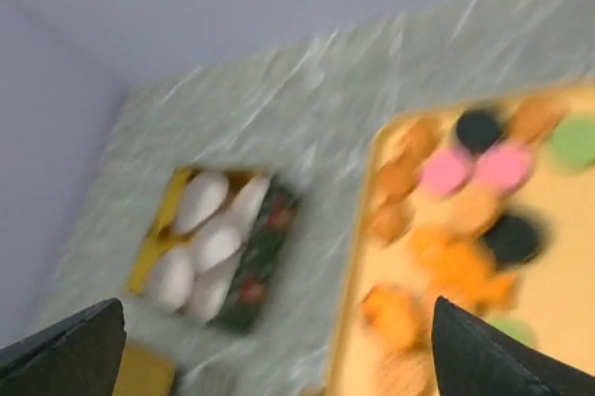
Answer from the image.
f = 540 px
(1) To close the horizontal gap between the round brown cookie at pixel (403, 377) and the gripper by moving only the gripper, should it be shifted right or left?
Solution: right
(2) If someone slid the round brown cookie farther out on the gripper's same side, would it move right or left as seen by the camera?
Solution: right
